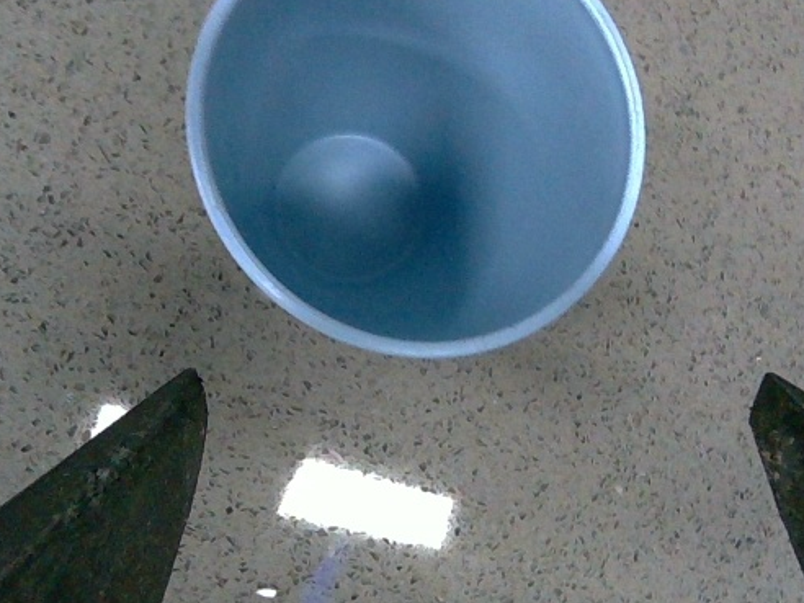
How much reach is still needed along the approach axis to get level with the blue cup? -> About 10.9 cm.
alignment move for the blue cup? -> 0.9 cm to the left, then 1.2 cm up.
